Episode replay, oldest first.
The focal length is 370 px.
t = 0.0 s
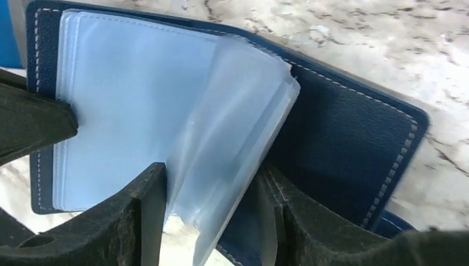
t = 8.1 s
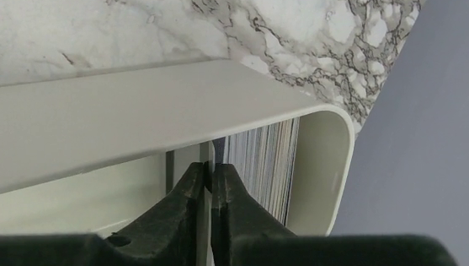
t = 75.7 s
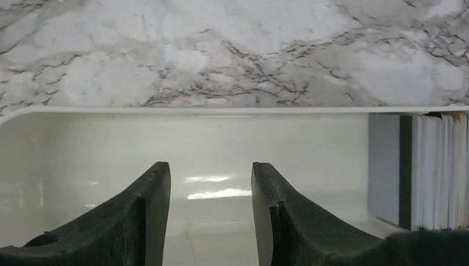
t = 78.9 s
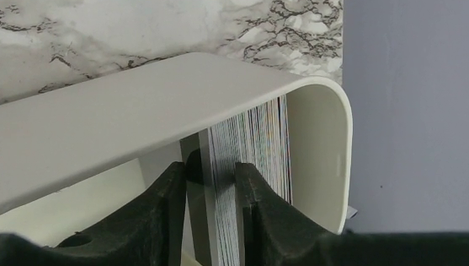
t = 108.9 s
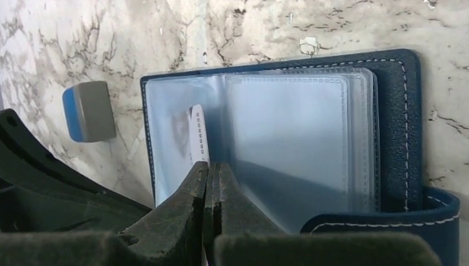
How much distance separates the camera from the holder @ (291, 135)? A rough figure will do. 14 cm
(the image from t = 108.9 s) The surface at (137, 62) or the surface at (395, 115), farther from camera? The surface at (137, 62)
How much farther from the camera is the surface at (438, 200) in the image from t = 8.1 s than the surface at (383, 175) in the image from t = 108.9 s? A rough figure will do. 21 cm
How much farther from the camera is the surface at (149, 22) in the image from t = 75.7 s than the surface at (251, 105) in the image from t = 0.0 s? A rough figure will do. 14 cm
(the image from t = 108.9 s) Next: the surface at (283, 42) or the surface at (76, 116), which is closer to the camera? The surface at (283, 42)
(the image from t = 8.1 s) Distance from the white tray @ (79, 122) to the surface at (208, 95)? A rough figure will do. 5 cm
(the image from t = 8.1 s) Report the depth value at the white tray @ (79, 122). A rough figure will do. 13 cm
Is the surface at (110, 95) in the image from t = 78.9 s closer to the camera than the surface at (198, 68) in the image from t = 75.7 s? Yes
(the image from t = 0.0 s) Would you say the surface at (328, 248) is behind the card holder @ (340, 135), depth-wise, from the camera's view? No
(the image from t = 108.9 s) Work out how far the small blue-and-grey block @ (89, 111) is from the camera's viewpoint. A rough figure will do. 26 cm
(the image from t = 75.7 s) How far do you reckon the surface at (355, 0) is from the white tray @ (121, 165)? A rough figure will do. 23 cm
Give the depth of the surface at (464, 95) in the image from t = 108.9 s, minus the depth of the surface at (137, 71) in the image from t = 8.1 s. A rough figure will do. -8 cm
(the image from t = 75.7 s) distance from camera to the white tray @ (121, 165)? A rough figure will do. 27 cm
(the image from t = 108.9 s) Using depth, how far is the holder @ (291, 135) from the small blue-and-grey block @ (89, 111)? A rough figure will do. 17 cm
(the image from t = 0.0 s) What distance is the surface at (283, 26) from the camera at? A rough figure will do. 14 cm
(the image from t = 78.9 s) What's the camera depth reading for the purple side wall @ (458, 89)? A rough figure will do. 26 cm
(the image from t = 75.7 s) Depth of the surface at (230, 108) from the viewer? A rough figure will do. 29 cm
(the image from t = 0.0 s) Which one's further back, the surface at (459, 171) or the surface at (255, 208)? The surface at (255, 208)
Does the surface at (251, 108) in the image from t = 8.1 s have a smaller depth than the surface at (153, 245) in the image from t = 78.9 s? No
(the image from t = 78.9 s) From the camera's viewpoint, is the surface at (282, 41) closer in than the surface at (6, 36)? No
